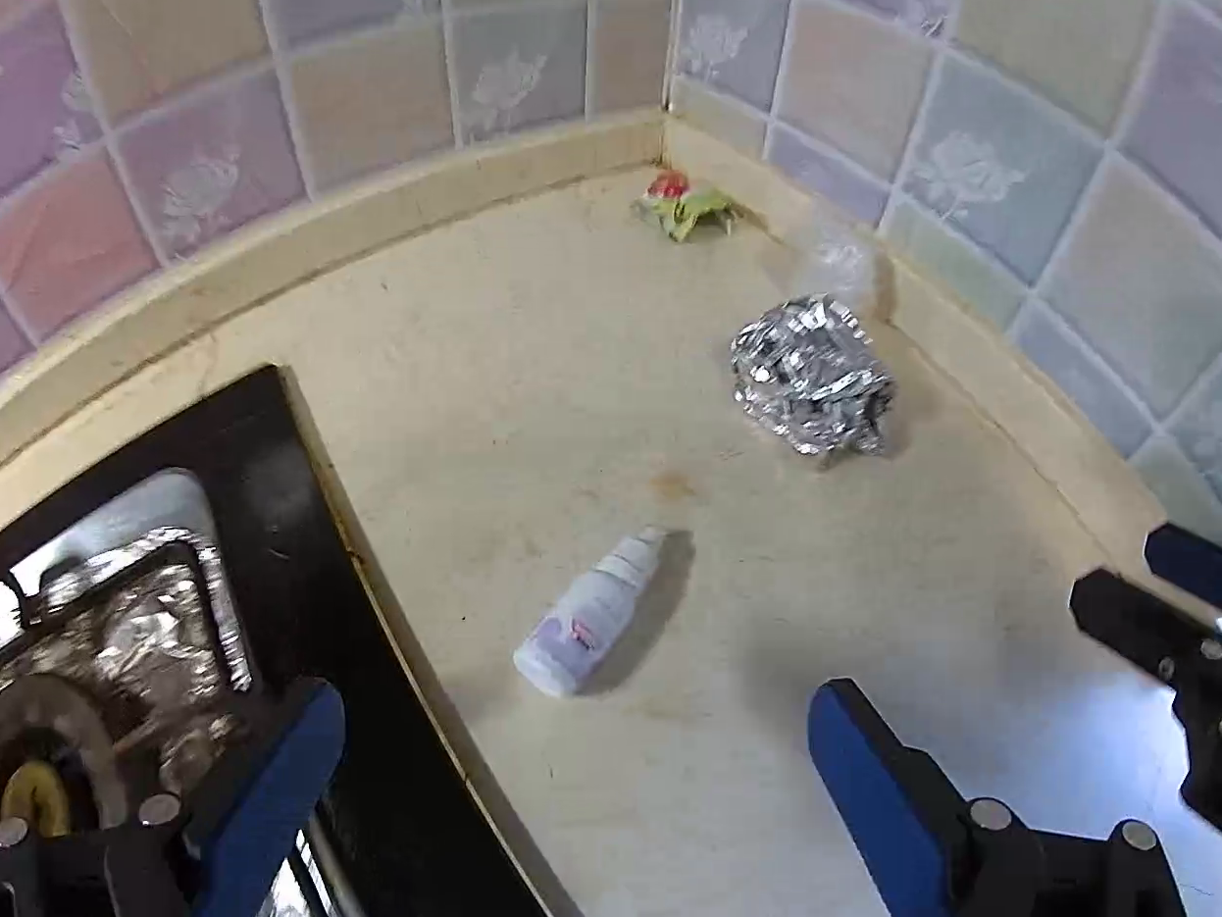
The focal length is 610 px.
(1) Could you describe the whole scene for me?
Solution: A pale countertop runs into a corner with pastel tiled walls, some of them decorated with white flowers. A white bottle lies on its side in the middle, with crumpled foil and a small red and green item farther back. Part of a black stove is on the left, and gripper fingers with blue pads reach in from the bottom.
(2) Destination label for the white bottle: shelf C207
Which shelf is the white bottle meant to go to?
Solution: Shelf C207
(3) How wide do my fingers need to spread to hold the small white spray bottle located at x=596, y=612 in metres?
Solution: approximately 0.027 m
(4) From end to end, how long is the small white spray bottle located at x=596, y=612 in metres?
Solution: approximately 0.076 m
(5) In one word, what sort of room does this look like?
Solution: Kitchen
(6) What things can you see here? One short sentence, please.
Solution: A small white bottle, a crumpled ball of foil, a red and green crumpled item, a clear plastic-looking item and part of a stove.
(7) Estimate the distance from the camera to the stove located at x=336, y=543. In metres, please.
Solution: approximately 0.227 m
